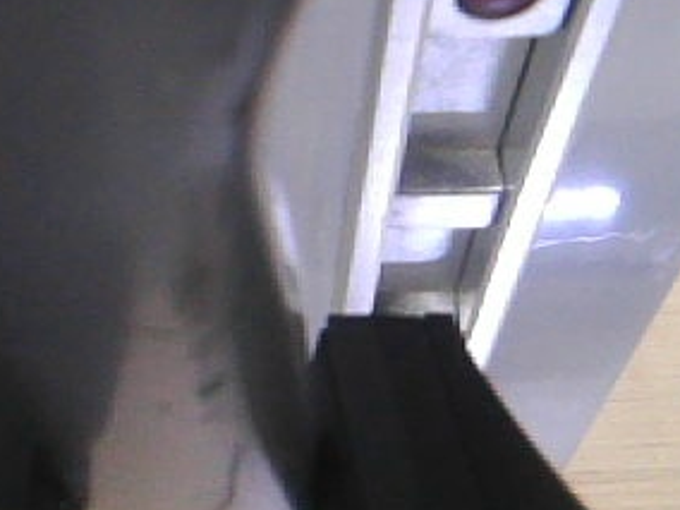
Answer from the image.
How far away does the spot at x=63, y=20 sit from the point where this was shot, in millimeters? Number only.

68

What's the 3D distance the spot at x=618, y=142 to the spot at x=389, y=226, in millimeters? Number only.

44

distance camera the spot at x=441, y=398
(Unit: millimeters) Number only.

100

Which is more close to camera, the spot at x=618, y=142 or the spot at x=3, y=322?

spot at x=3, y=322

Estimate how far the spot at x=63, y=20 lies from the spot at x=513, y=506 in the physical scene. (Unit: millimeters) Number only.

47

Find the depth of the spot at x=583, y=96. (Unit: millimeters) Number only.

193

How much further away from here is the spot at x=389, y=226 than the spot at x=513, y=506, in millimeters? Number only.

137

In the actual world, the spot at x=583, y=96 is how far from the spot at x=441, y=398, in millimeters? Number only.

104

